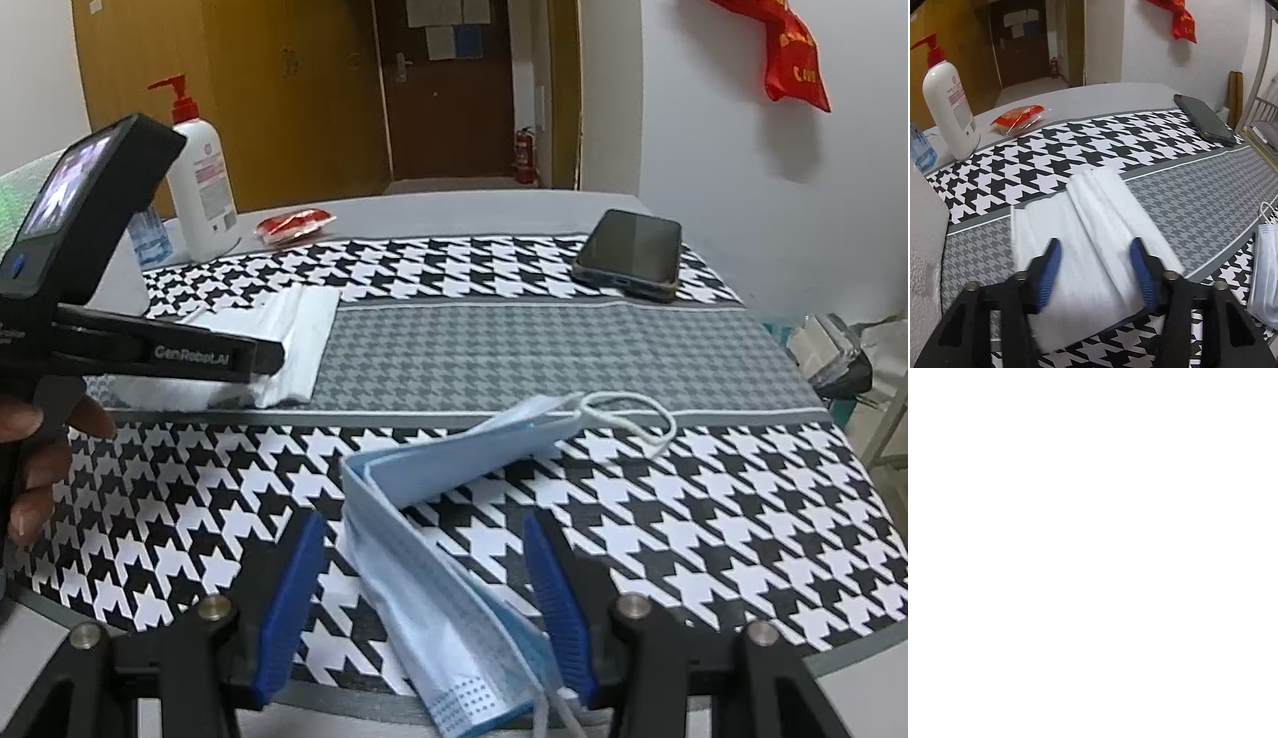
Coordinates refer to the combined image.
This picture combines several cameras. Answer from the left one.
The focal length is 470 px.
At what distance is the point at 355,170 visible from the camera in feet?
8.98

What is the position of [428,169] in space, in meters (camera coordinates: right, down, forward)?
(-0.198, -1.705, 3.706)

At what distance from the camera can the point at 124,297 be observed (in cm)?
30.7

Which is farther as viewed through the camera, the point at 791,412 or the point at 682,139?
the point at 682,139

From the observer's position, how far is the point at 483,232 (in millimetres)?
407

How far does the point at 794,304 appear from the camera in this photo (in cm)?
131.4

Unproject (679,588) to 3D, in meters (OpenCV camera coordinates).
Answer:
(0.080, 0.074, 0.133)

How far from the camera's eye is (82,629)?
0.05 m

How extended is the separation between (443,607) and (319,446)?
109mm

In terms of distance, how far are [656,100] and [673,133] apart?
105mm

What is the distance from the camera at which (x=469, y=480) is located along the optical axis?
180 millimetres

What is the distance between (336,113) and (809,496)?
9.081 feet

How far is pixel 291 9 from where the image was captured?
158.8 cm

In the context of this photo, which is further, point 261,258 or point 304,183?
point 304,183

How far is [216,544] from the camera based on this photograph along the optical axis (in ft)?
0.51

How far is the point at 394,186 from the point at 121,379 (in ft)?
12.03

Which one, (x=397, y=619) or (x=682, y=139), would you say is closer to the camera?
(x=397, y=619)

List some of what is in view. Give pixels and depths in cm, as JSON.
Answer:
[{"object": "cloth", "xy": [309, 322], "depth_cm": 27.9}, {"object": "folded light blue face mask", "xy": [421, 564], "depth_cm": 11.6}]
